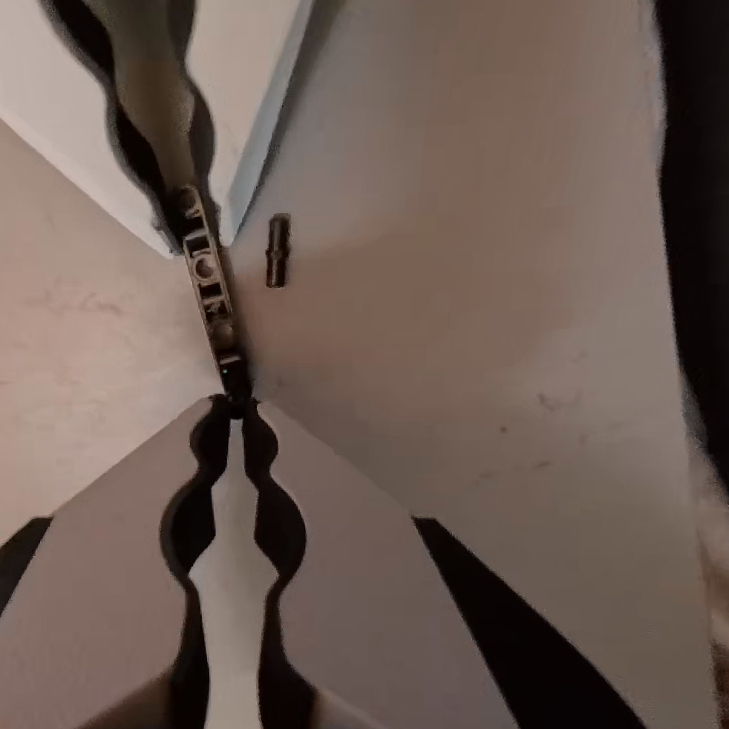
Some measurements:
Say how far the spot at [652, 145] is from the thin black lego beam @ [212, 296].
1: 25 millimeters
2: 52 millimeters
3: 108 millimeters
4: 225 millimeters
3
ok so the spot at [233, 720] and the thin black lego beam @ [212, 296], which one is further away from the camera in this shot
1: the spot at [233, 720]
2: the thin black lego beam @ [212, 296]
1
Please give distance of the spot at [233, 720] from the spot at [438, 438].
1: 29 millimeters
2: 60 millimeters
3: 249 millimeters
4: 122 millimeters
4
So how far away from us is the spot at [282, 303] in this picture?
1: 351 millimeters
2: 161 millimeters
3: 74 millimeters
4: 34 millimeters
2
Which would the camera see as farther away: the spot at [166, 489] or the spot at [652, 145]?
1: the spot at [652, 145]
2: the spot at [166, 489]
1
If I'm looking through this camera, how far away is the spot at [653, 174]?
1: 1081 millimeters
2: 169 millimeters
3: 582 millimeters
4: 313 millimeters
2
What's the distance to the spot at [257, 185] from the camera position?
1: 45 millimeters
2: 154 millimeters
3: 83 millimeters
4: 24 millimeters
2
